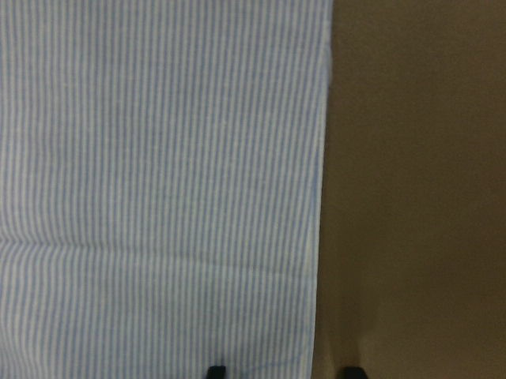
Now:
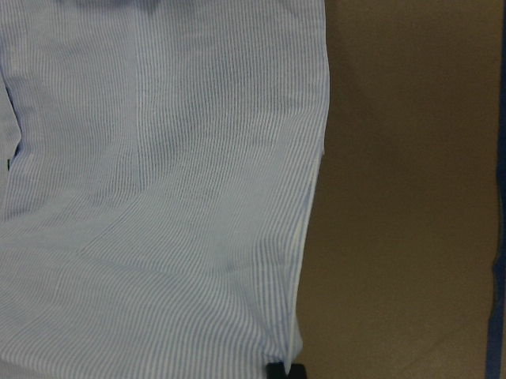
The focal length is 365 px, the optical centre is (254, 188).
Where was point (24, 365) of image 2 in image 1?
out of view
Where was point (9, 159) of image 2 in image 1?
out of view
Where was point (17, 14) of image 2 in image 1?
out of view
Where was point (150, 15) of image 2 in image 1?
out of view
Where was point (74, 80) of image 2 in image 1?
out of view
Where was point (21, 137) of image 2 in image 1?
out of view
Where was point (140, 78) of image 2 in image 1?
out of view
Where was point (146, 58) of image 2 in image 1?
out of view
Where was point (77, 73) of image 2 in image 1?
out of view
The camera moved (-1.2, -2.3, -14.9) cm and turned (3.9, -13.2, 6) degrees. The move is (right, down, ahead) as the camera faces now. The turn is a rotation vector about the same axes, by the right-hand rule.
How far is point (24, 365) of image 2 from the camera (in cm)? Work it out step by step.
In image 1: out of view, so can't triangulate
Depth ≈ 18.7 cm
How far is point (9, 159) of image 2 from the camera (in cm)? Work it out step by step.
In image 1: out of view, so can't triangulate
Depth ≈ 32.8 cm
